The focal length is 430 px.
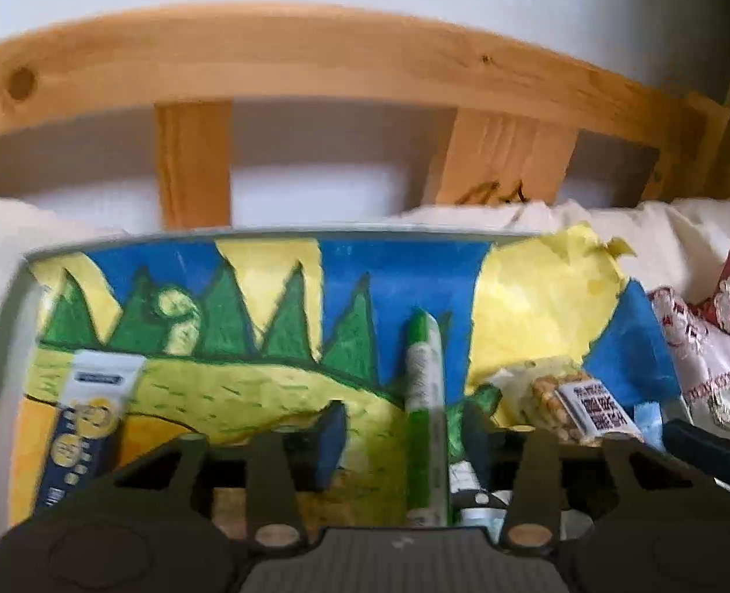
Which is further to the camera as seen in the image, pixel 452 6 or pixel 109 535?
pixel 452 6

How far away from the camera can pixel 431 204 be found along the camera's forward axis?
307mm

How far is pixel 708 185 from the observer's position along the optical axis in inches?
13.94

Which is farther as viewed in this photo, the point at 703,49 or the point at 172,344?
the point at 703,49

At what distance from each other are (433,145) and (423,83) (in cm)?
6.4

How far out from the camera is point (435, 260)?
0.23 metres

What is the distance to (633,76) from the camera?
34.6 centimetres

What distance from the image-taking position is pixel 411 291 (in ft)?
0.75

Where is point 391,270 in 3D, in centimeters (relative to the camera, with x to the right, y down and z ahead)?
(1.4, -1.4, 23.0)

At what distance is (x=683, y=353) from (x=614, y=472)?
198mm

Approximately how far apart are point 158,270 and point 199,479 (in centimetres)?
15.9

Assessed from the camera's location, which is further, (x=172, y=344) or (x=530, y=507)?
(x=172, y=344)

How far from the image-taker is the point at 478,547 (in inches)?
2.14

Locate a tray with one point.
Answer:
[0, 321]

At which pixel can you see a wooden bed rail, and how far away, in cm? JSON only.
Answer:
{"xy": [343, 55], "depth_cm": 21.6}

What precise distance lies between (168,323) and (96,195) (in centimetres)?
10.6

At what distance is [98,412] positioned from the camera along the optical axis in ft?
0.54

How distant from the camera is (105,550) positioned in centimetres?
5.0

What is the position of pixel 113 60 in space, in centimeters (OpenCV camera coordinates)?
(-13.6, -12.5, 17.4)

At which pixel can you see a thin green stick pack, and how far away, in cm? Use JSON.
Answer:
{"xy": [423, 402], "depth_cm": 18.9}
